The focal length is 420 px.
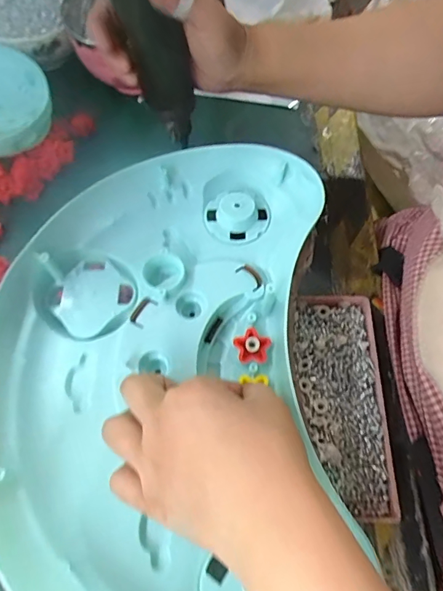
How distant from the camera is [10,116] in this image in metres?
0.407

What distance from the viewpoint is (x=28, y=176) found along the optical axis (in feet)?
1.330

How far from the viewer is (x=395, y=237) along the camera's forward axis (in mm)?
385

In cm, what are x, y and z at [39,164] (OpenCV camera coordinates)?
(-17.8, -12.8, 41.3)

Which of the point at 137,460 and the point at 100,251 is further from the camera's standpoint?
the point at 100,251

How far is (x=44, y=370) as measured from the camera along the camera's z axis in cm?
28.2

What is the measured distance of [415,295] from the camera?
273 mm

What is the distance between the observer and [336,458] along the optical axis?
28.6 centimetres

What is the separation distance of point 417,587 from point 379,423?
9.8 cm

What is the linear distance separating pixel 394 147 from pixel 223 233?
0.670 m

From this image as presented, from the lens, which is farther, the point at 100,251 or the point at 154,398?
the point at 100,251

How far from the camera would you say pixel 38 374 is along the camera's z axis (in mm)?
279

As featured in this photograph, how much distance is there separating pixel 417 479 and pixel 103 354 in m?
0.235

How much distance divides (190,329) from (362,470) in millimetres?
150

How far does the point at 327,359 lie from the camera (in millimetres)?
328

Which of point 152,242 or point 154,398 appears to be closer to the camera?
point 154,398

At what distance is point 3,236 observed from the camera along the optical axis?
0.395 meters

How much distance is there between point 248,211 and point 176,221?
59 millimetres

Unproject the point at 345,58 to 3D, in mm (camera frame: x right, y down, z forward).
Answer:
(98, -188, 336)

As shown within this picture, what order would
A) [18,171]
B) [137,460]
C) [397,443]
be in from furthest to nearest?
[18,171] → [397,443] → [137,460]

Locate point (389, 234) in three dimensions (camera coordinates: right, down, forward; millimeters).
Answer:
(156, -57, 394)

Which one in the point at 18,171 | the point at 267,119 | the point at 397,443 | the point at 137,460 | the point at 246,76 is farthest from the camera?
the point at 267,119

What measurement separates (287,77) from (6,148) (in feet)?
0.801
